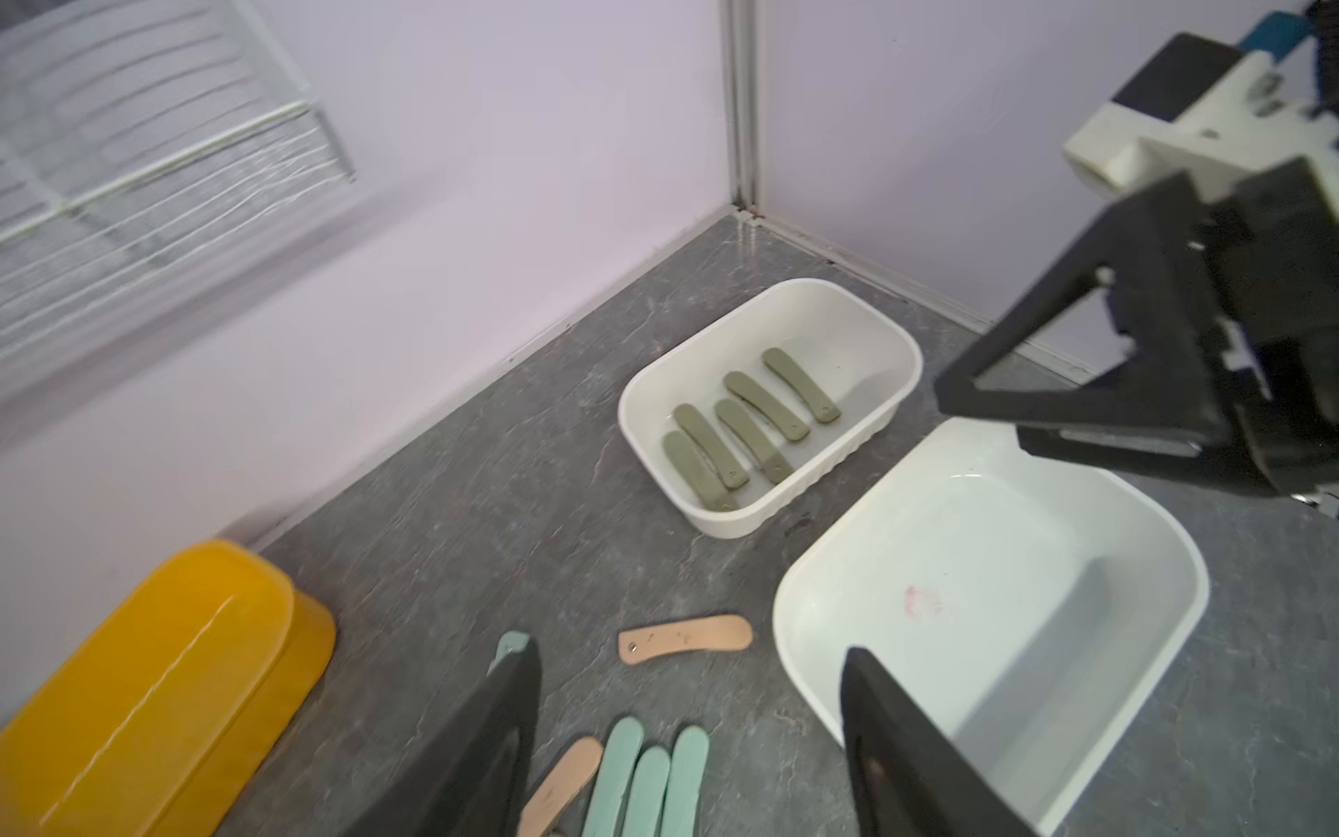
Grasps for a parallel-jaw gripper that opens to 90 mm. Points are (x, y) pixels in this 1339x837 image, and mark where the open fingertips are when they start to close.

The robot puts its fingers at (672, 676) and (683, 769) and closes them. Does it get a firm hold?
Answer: No

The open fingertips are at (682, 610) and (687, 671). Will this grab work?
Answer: Yes

